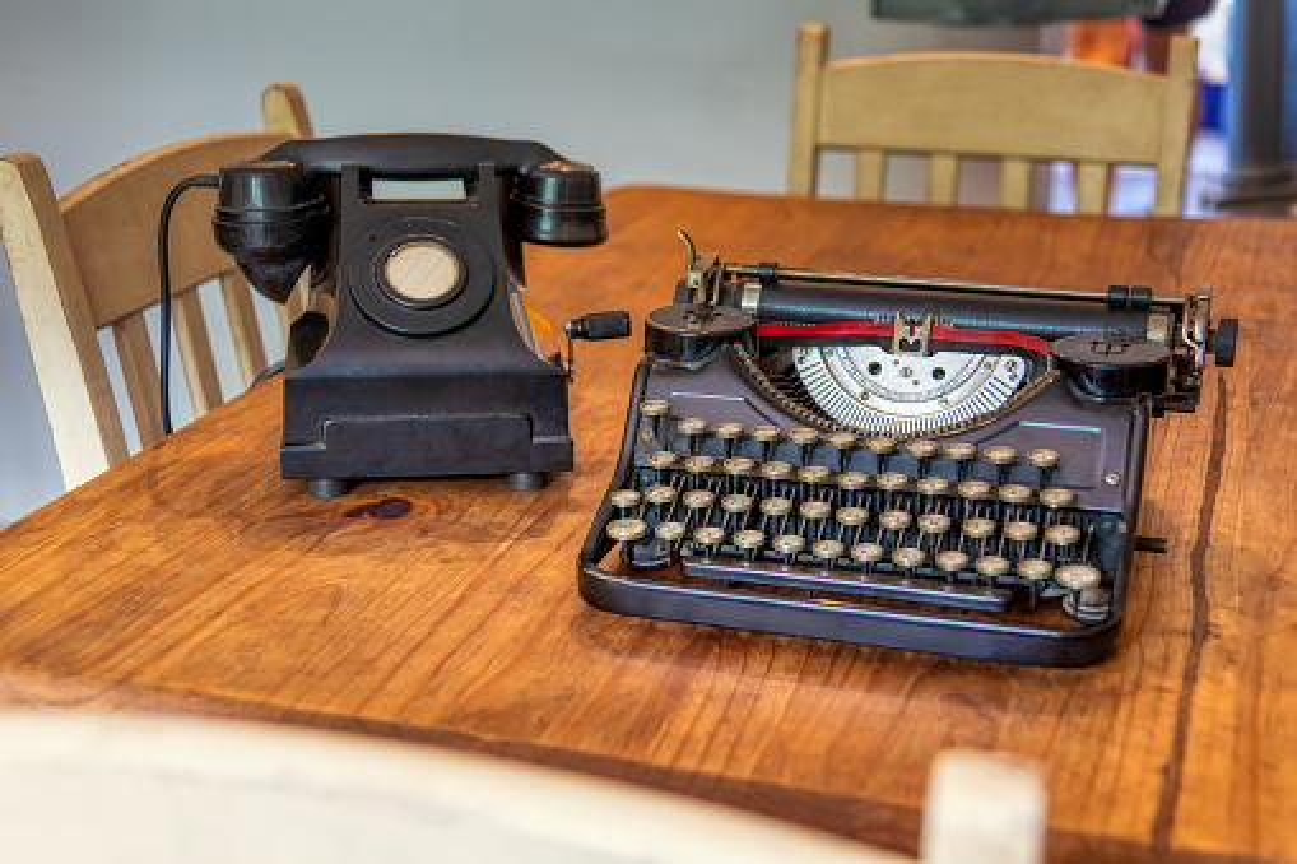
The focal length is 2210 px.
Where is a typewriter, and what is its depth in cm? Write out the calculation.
Location: (895, 457)
Edges: (610, 488), (1232, 360)
Apparent size = √((1232 - 610)² + (488 - 360)²) = 635 px
Real size ≈ 33.3 cm
Depth = focal length × real size / apparent size = 2210 × 33.3 / 635 = 115.9 cm
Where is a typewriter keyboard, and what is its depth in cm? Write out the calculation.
Location: (859, 518)
Edges: (610, 493), (1114, 549)
Apparent size = √((1114 - 610)² + (549 - 493)²) = 507 px
Real size ≈ 26.3 cm
Depth = focal length × real size / apparent size = 2210 × 26.3 / 507 = 114.6 cm
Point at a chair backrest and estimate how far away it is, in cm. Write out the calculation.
Location: (992, 115)
Edges: (793, 110), (1191, 126)
Apparent size = √((1191 - 793)² + (126 - 110)²) = 398 px
Real size ≈ 37.1 cm
Depth = focal length × real size / apparent size = 2210 × 37.1 / 398 = 206.0 cm
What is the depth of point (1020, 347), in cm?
122.4
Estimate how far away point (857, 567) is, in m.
1.138
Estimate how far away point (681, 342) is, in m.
1.215
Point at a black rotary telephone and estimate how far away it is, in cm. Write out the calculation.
Location: (414, 304)
Edges: (332, 141), (515, 488)
Apparent size = √((515 - 332)² + (488 - 141)²) = 392 px
Real size ≈ 22.8 cm
Depth = focal length × real size / apparent size = 2210 × 22.8 / 392 = 128.5 cm
